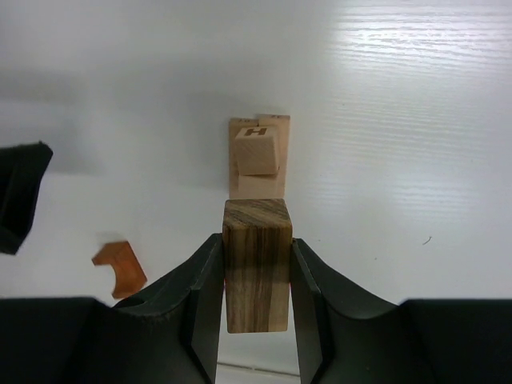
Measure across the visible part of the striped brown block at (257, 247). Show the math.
Real size ≈ 6.1 cm
Opposite edges: (257, 200), (257, 331)
Apparent size = 331 - 200 = 131 px
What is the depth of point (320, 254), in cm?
32.4
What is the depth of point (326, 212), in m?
0.300
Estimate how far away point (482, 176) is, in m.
0.262
